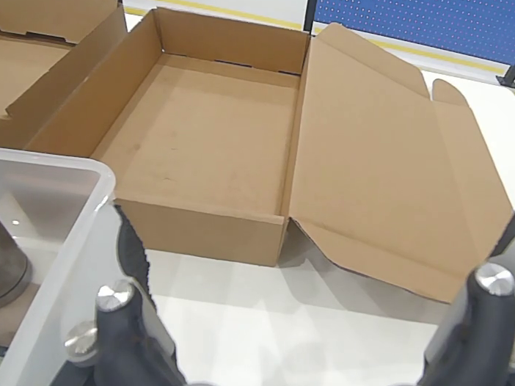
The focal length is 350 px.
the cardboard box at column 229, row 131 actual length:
48 cm
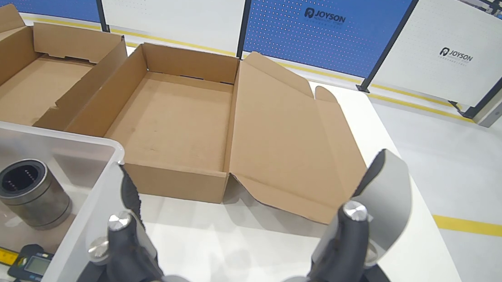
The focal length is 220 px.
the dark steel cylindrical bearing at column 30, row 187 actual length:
8 cm
